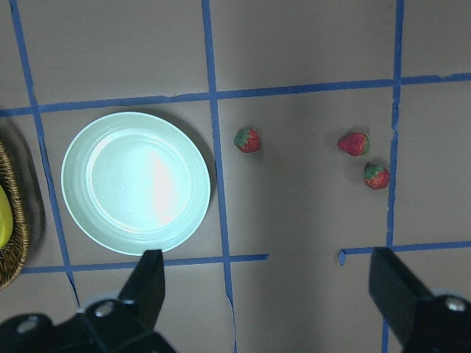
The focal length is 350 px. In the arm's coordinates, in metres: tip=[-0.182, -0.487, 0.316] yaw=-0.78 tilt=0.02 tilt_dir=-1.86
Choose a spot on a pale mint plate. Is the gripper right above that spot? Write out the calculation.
Pale mint plate: at (135, 178)
Where the gripper would land: (253, 152)
Offset right in the picture ≈ -0.162 m
Offset up in the picture ≈ -0.032 m
Picture right, in the arm's axes = (cos(yaw), sin(yaw)) = (cos(-0.78), sin(-0.78)) = (0.711, -0.703)
Picture up, in the arm's axes = (-sin(yaw), cos(yaw)) = (0.703, 0.711)
Move = offset right × picture right + offset up × picture up = -0.162 × (0.711, -0.703) + (-0.032) × (0.703, 0.711) = (-0.138, 0.091) m
New position = tip + move = (-0.182, -0.487) + (-0.138, 0.091) = (-0.320, -0.396) m
Length of the move = √((-0.138)² + 0.091²) = 0.165 m
Lined up (within 0.02 m)? 0.165 ≥ 0.02, so no
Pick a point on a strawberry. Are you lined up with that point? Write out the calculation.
Strawberry: at (355, 143)
Where the gripper would land: (253, 152)
Offset right in the picture ≈ 0.129 m
Offset up in the picture ≈ 0.013 m
Picture right, in the arm's axes = (cos(yaw), sin(yaw)) = (cos(-0.78), sin(-0.78)) = (0.711, -0.703)
Picture up, in the arm's axes = (-sin(yaw), cos(yaw)) = (0.703, 0.711)
Move = offset right × picture right + offset up × picture up = 0.129 × (0.711, -0.703) + 0.013 × (0.703, 0.711) = (0.101, -0.081) m
New position = tip + move = (-0.182, -0.487) + (0.101, -0.081) = (-0.081, -0.568) m
Length of the move = √(0.101² + (-0.081)²) = 0.129 m
Lined up (within 0.02 m)? 0.129 ≥ 0.02, so no
